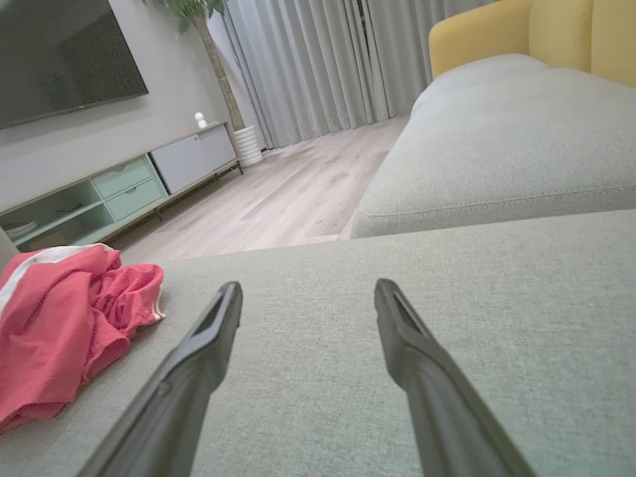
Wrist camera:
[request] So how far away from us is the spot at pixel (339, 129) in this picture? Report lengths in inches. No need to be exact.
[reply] Roughly 143 inches from the viewpoint.
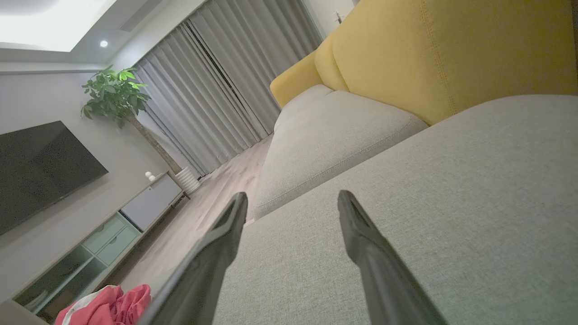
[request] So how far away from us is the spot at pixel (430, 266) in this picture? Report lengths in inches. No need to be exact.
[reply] Roughly 8 inches from the viewpoint.
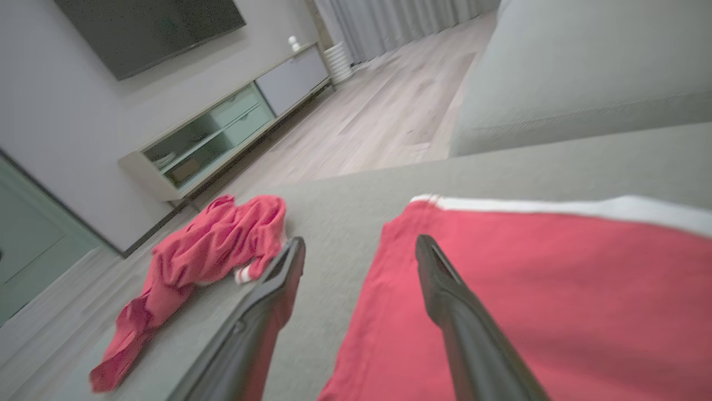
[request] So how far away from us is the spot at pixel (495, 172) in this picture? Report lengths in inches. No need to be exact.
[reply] Roughly 11 inches from the viewpoint.
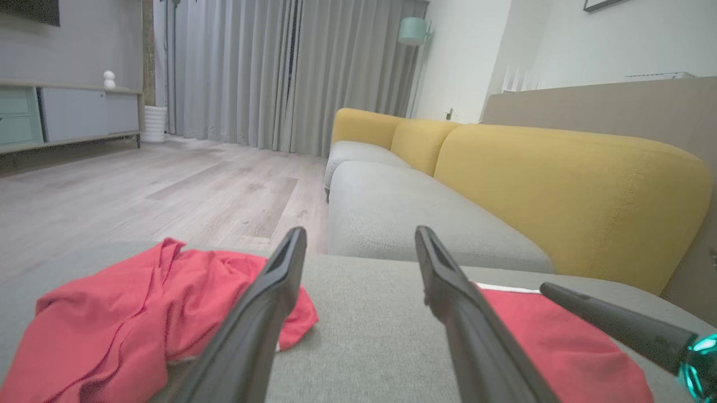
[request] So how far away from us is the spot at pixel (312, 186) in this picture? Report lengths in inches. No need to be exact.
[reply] Roughly 85 inches from the viewpoint.
